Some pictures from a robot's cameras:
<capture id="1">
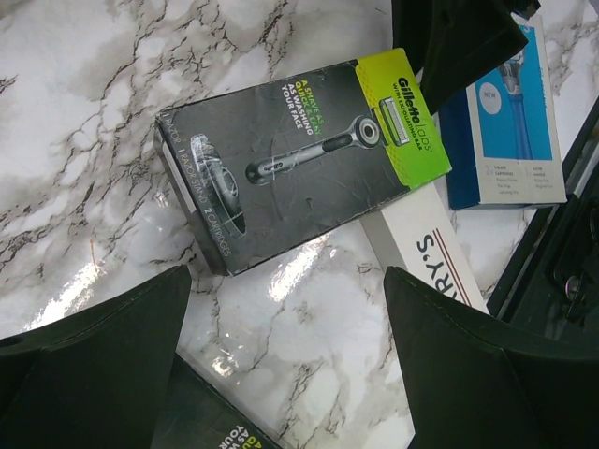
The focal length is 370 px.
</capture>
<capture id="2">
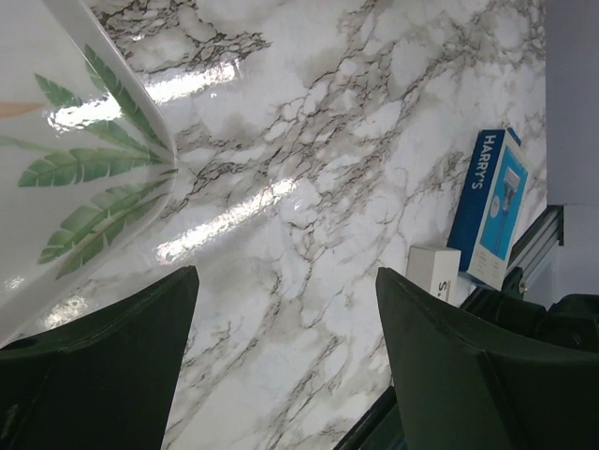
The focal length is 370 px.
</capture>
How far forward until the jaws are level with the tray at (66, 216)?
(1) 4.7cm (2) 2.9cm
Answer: 1
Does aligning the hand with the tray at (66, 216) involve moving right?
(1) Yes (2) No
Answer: 2
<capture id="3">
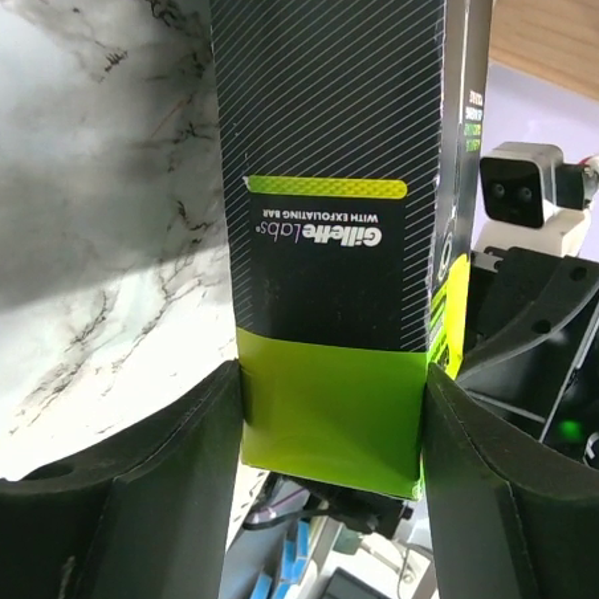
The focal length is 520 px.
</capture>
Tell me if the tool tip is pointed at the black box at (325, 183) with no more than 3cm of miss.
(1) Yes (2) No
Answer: 2
